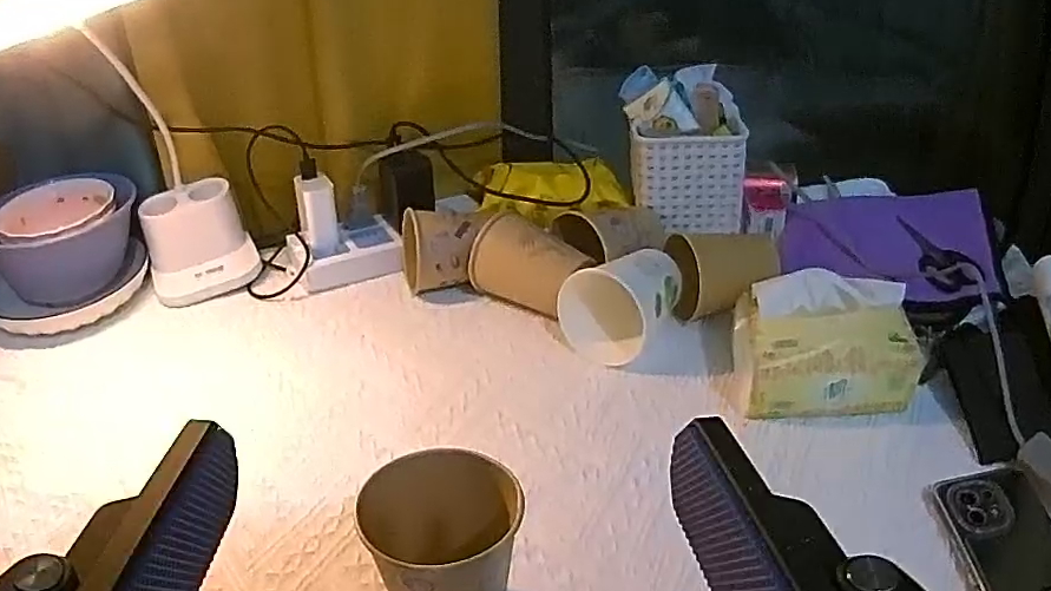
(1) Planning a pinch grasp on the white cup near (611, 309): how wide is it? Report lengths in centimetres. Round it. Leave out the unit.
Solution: 9
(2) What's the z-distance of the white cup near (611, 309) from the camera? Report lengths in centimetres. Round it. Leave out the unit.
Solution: 51
